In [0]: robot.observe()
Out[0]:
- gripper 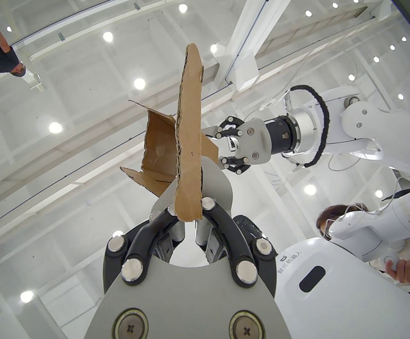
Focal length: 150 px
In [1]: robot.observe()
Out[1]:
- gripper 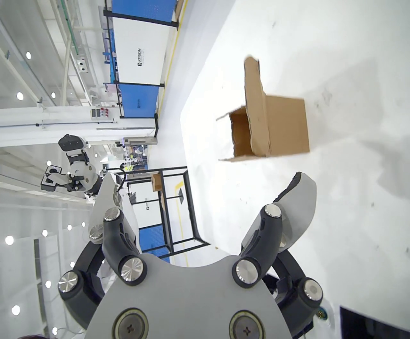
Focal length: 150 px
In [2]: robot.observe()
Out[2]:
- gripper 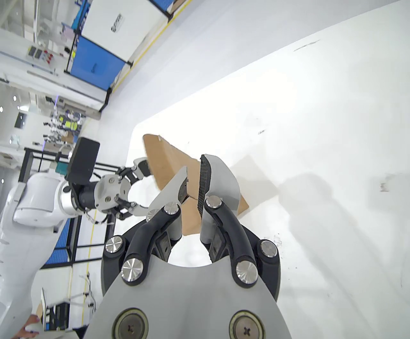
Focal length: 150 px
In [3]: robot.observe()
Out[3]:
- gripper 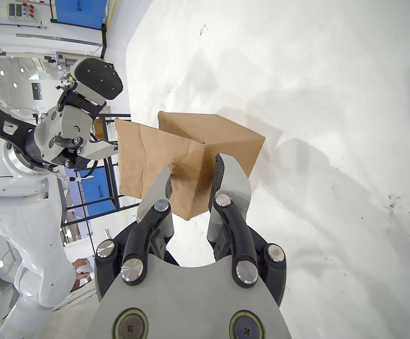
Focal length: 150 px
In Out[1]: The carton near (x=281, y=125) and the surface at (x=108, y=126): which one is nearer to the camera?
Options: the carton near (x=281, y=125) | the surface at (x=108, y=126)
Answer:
the carton near (x=281, y=125)
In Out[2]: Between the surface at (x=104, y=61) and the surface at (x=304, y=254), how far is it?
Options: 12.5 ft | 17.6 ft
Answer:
12.5 ft
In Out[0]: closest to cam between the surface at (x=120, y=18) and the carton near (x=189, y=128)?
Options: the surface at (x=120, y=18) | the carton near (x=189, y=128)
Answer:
the carton near (x=189, y=128)
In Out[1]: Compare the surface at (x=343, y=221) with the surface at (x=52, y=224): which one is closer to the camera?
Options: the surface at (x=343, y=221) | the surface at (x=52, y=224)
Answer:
the surface at (x=343, y=221)
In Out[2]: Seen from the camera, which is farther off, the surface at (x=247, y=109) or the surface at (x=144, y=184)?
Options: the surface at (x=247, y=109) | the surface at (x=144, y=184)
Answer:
the surface at (x=144, y=184)
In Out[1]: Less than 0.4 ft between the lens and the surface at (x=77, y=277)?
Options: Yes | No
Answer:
Yes
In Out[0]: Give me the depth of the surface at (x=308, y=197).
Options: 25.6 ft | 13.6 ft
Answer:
13.6 ft
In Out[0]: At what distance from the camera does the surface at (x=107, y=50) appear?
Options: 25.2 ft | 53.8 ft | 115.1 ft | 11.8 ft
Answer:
11.8 ft
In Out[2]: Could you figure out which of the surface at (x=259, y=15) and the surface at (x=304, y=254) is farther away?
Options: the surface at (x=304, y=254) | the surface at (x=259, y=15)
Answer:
the surface at (x=259, y=15)
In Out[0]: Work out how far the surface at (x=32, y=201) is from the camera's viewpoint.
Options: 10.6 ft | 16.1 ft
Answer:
10.6 ft
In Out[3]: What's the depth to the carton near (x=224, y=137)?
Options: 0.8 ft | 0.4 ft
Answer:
0.4 ft
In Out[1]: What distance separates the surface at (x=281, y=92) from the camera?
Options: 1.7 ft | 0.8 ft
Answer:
0.8 ft
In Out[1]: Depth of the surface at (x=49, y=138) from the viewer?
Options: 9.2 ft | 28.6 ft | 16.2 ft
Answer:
9.2 ft
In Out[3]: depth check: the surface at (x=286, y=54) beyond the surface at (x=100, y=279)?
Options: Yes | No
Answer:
Yes
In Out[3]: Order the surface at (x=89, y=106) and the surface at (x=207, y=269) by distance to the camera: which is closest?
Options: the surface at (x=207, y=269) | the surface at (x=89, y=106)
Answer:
the surface at (x=207, y=269)
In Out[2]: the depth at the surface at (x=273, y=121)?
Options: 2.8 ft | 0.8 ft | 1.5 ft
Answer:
0.8 ft
